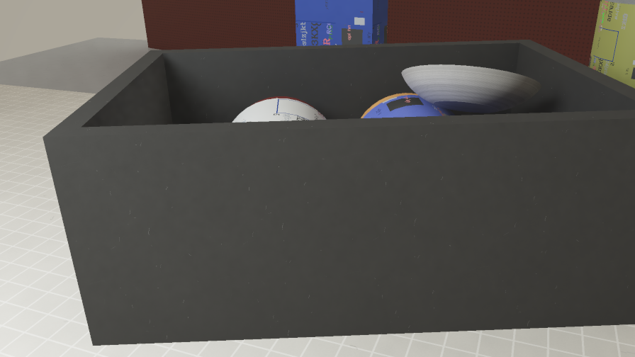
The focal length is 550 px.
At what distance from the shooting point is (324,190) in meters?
0.265

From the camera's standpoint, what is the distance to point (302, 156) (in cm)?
25.8

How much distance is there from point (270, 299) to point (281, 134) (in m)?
0.092

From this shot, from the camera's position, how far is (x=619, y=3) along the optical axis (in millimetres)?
398

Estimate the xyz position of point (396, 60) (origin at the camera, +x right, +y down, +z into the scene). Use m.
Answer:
(0.061, -0.092, 0.429)

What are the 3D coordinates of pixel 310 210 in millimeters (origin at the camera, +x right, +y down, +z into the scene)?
(-3, 15, 269)

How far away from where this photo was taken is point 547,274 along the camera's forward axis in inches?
11.39

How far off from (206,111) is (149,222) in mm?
187

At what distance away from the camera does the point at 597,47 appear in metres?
0.426

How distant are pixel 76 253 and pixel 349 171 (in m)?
0.142

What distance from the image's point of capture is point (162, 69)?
0.418 m

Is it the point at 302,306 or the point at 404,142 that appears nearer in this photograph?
the point at 404,142

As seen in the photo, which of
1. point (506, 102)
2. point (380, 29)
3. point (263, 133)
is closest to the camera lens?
point (263, 133)

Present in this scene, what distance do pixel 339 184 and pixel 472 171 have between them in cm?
6.4

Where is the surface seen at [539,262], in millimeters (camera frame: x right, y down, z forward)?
(115, 44, 286)

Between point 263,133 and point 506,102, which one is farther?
point 506,102

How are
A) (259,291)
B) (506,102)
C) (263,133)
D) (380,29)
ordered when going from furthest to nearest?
1. (380,29)
2. (506,102)
3. (259,291)
4. (263,133)

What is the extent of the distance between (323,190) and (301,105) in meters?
0.144

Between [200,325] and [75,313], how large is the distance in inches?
3.36

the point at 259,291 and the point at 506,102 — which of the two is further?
the point at 506,102

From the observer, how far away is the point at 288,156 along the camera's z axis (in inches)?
10.12

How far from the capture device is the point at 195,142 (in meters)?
0.253

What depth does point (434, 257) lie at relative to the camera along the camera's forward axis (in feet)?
0.927
